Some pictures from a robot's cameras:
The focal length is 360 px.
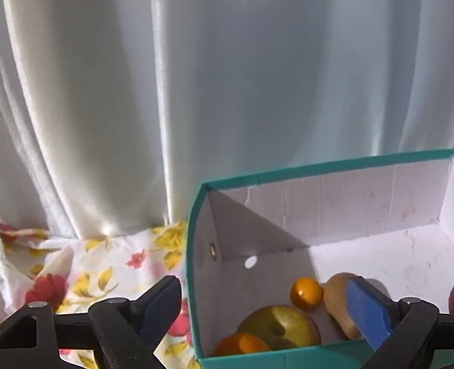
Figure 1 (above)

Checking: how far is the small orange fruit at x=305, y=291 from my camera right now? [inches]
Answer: around 12.6 in
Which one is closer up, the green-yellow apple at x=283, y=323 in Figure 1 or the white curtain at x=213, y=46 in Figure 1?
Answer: the green-yellow apple
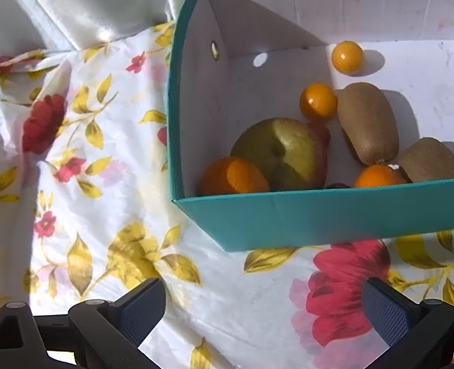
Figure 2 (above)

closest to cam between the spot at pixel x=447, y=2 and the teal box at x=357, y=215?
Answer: the teal box at x=357, y=215
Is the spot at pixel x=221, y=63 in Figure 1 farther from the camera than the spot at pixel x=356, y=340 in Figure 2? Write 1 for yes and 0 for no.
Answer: 1
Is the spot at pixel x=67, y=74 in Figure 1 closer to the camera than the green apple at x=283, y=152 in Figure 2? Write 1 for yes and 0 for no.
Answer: 0
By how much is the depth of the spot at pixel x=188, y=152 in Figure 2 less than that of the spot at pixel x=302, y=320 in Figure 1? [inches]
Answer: 1.6 in
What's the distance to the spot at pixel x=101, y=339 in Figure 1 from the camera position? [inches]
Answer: around 3.1 in
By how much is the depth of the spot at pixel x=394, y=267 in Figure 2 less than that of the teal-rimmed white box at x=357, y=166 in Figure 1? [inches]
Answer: 4.6 in
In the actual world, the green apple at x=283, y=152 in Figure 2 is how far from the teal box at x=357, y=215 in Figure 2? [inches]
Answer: around 2.7 in
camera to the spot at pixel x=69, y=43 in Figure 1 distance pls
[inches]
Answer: around 13.2 in
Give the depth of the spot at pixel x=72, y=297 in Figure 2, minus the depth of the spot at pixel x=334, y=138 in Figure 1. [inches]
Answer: -7.2 in
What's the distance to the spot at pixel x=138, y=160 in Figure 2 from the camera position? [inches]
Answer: around 13.0 in
